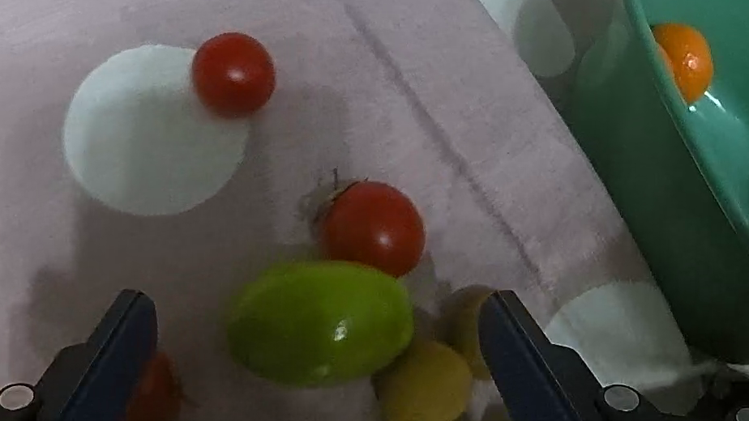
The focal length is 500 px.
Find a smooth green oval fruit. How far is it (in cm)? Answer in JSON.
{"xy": [306, 323], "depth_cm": 11.8}
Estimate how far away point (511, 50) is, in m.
0.177
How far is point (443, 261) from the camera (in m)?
0.160
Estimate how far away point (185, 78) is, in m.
0.184
